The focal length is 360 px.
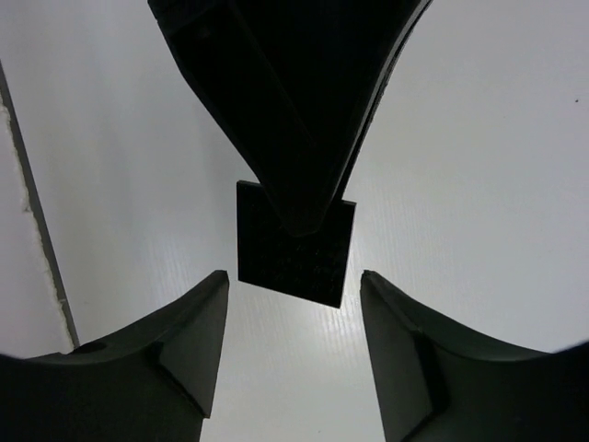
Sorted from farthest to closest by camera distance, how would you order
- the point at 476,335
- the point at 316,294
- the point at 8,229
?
1. the point at 8,229
2. the point at 316,294
3. the point at 476,335

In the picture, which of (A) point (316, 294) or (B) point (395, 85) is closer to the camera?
(A) point (316, 294)

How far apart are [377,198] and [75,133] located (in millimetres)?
308

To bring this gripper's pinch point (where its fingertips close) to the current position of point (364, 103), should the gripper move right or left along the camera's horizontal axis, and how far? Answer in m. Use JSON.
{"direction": "right", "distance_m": 0.020}

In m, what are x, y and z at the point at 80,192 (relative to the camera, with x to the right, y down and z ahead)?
(-0.224, -0.033, 0.364)

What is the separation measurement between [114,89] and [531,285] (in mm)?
467

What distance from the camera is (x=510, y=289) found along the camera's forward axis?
14.84 inches

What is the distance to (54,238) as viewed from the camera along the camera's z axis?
371 millimetres

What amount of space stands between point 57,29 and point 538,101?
0.47 m

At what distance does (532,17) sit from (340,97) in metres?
0.35

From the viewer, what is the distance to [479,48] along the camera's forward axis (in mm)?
342

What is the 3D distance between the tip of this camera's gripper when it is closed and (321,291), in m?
0.01

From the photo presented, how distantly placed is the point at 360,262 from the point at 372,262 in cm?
1.2

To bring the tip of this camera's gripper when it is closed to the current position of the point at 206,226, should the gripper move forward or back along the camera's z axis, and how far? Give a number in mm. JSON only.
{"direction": "forward", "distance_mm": 219}

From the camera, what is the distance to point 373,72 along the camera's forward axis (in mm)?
93

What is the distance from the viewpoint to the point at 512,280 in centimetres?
37.5

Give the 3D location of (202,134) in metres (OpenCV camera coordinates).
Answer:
(-0.098, -0.089, 0.355)

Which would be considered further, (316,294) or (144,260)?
(144,260)

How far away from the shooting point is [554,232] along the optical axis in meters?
0.37

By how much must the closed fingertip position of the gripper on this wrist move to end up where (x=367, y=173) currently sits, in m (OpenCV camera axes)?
(0.069, -0.073, 0.211)

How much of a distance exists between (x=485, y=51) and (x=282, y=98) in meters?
0.33

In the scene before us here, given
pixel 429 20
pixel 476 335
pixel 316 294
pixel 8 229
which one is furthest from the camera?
pixel 8 229

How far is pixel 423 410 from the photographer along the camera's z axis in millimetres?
76

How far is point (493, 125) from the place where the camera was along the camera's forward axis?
0.35 metres

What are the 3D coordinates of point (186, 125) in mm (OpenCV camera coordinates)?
(-113, -98, 354)

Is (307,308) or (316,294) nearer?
(316,294)

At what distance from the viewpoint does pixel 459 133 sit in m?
0.35
